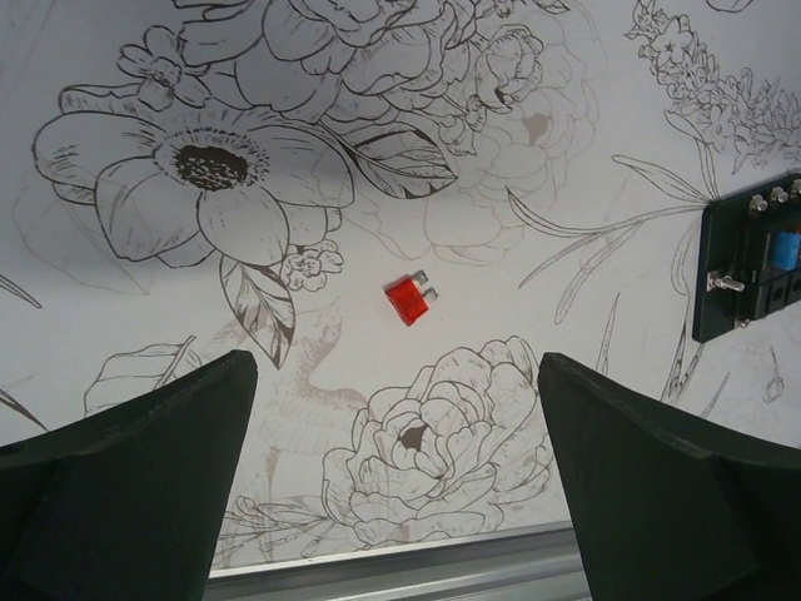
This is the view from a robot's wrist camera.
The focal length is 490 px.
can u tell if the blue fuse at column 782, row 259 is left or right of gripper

right

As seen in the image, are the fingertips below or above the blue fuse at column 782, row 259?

below

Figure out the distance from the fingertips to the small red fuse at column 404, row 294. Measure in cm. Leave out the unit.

6.4

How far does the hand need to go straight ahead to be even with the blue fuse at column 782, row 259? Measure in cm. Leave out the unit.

9.7

